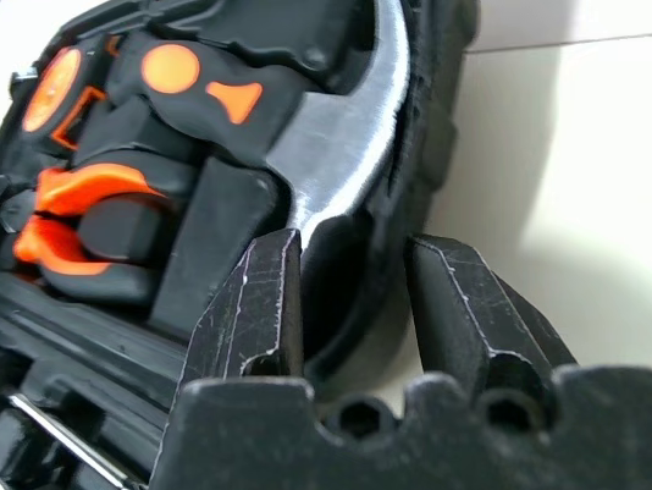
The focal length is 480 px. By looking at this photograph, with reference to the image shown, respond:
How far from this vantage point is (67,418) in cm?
15.0

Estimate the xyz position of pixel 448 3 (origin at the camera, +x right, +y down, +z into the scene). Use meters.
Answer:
(0.032, -0.063, 0.123)

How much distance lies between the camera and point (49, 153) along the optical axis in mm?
221

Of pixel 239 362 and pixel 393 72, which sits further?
pixel 393 72

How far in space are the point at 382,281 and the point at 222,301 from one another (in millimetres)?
44

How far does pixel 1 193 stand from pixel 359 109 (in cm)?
19.3

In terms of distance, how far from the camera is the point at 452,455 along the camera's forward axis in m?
0.05

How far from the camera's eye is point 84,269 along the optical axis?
161mm

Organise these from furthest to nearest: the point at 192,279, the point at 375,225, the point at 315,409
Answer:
1. the point at 192,279
2. the point at 375,225
3. the point at 315,409

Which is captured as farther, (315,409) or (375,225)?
(375,225)

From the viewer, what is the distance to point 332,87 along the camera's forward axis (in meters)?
0.15

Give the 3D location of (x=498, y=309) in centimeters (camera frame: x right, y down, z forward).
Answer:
(2.5, 0.9, 7.0)

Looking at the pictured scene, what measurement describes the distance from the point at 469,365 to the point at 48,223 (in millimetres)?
179

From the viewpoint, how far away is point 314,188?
0.393ft

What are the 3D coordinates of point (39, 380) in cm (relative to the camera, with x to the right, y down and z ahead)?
(-9.4, 4.5, 15.7)

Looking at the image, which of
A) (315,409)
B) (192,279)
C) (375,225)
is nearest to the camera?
(315,409)

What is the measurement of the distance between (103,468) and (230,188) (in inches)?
3.36

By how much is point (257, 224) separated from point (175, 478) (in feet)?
0.28

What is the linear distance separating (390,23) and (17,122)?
22.6 centimetres

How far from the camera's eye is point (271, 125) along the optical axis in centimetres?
13.8

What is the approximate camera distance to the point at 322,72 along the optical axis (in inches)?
5.63

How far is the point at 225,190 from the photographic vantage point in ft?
0.47
